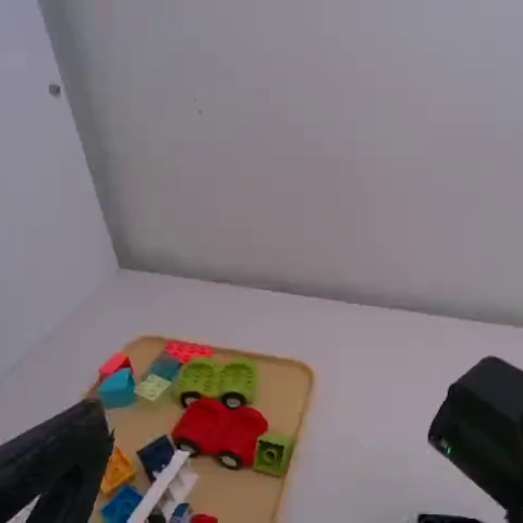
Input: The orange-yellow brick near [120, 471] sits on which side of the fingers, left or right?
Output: left
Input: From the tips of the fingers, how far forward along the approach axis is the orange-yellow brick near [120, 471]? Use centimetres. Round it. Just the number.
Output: 22
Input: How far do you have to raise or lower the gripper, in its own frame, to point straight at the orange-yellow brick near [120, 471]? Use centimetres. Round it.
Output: 29 down
